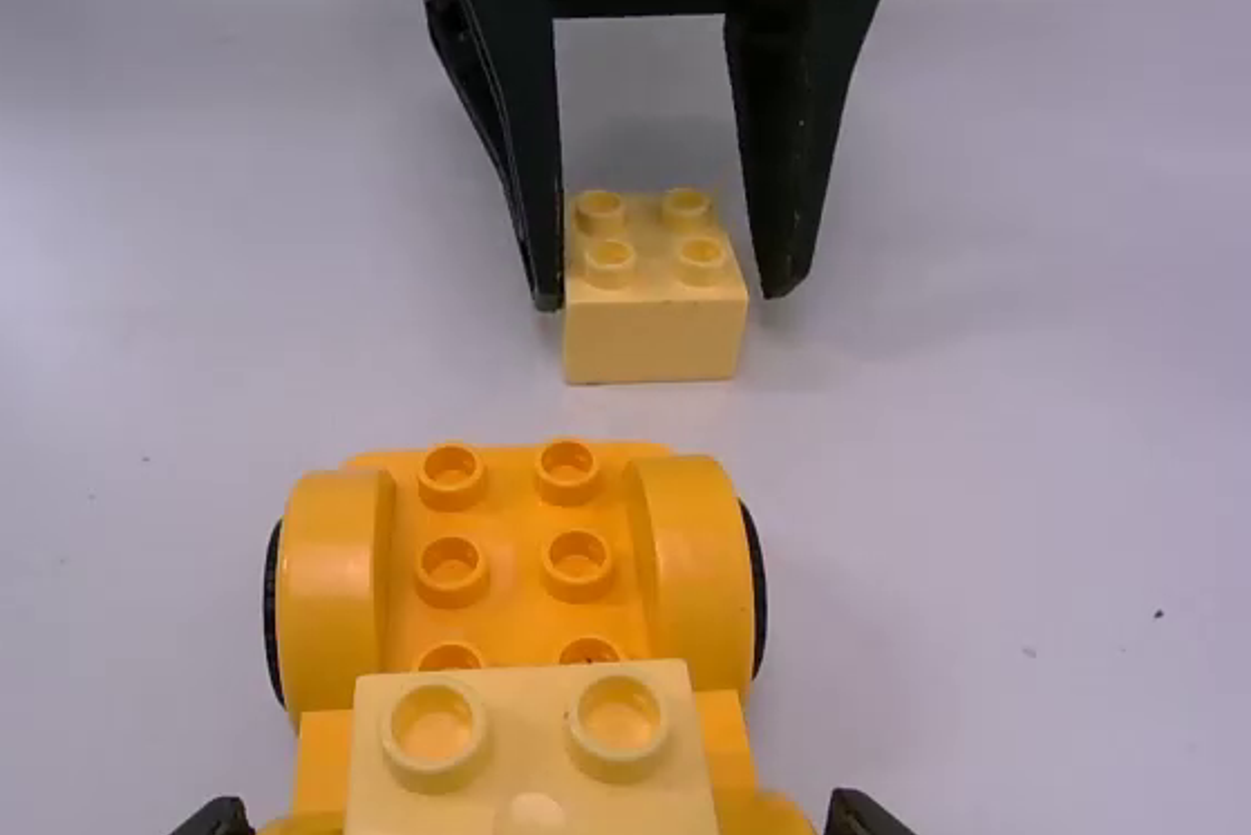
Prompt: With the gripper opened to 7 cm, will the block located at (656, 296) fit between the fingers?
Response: Yes

